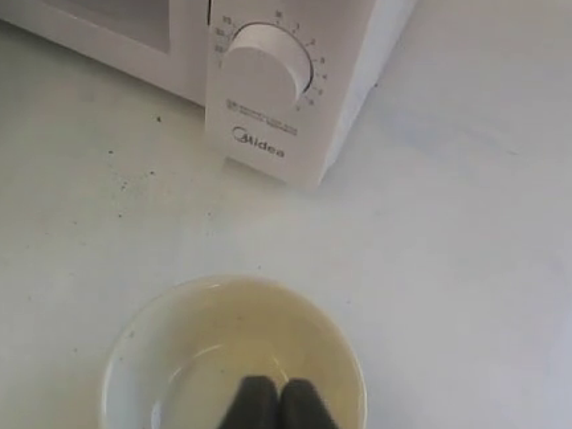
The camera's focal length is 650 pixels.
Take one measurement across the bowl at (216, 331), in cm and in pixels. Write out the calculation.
Real size ≈ 13.1 cm
Opposite edges: (101, 414), (347, 343)
Size in the image = √((347 − 101)² + (414 − 343)²) = 256 px
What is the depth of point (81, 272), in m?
0.41
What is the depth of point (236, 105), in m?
0.38
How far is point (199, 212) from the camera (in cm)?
44.9
